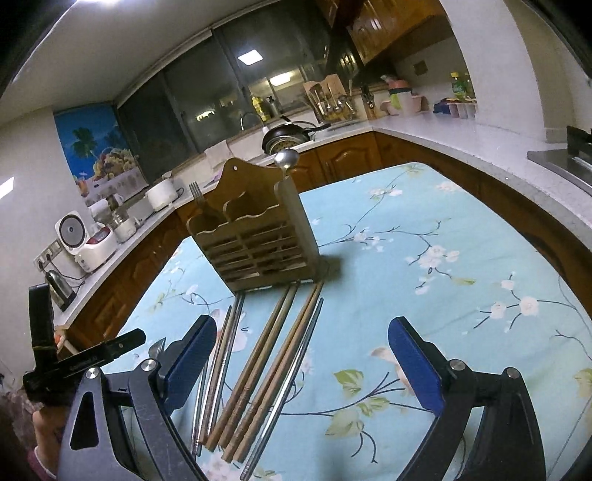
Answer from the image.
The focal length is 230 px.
How far is the slatted light wooden utensil holder @ column 256, row 244 from the spot at pixel column 323, row 118? Round it. Write numbers in words.
Answer:
one hundred forty-six centimetres
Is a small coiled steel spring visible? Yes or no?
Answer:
no
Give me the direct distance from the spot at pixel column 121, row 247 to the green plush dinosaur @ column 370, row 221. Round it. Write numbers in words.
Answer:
not in this picture
Estimate the camera's range to the brown wooden chopsticks @ column 281, row 362. Round it. Write numbers in words.
Answer:
twenty-two centimetres
The round silver spoon @ column 286, row 158 — depth? Round it. Write numbers in words.
Answer:
twenty-eight centimetres
